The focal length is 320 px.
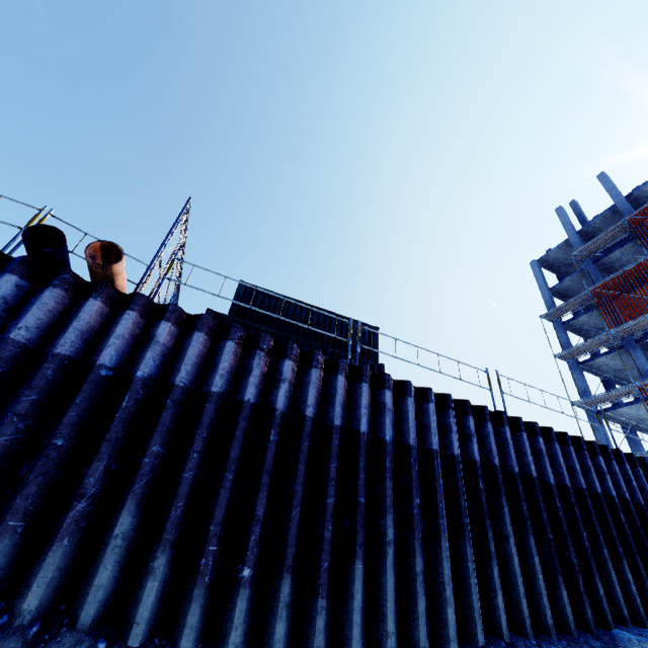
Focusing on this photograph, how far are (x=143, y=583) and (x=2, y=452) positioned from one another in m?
2.08

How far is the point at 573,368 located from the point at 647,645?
26033 mm

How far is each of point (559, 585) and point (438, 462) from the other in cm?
285

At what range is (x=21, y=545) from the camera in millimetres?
3279

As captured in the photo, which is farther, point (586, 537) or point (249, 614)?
point (586, 537)

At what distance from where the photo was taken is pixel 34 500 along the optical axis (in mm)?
3430

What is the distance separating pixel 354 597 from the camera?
164 inches

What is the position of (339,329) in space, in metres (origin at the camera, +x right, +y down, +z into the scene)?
(0.64, 0.23, 13.12)

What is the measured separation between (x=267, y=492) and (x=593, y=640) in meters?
5.86

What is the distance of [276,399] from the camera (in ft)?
16.7

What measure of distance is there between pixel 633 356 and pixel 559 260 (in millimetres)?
13358

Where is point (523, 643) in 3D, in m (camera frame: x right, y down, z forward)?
(2.94, 4.69, 4.76)

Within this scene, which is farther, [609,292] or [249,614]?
[609,292]

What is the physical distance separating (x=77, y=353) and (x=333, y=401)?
3772mm

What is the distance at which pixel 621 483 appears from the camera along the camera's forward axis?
761 cm

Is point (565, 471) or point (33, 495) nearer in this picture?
point (33, 495)

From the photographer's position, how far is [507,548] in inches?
217

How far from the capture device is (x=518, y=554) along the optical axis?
567 centimetres

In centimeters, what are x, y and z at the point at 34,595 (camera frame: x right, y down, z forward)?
(-275, 259, 308)

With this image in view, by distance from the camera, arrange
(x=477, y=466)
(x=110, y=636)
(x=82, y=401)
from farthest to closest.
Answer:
(x=477, y=466) → (x=82, y=401) → (x=110, y=636)

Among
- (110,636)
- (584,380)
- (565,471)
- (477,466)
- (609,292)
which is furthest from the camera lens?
(584,380)

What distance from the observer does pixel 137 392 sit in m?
4.31

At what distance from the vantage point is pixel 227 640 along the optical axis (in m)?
3.50
